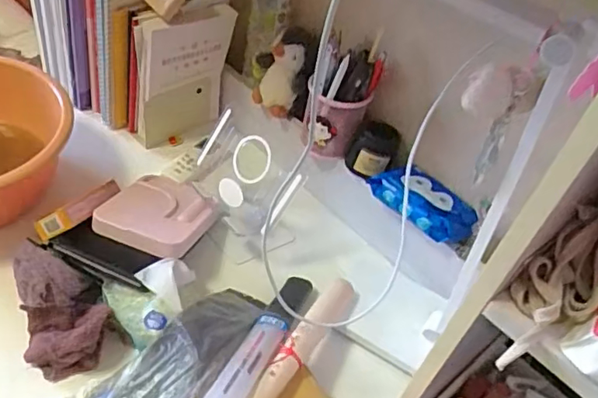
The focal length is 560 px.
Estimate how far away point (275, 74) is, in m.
0.819
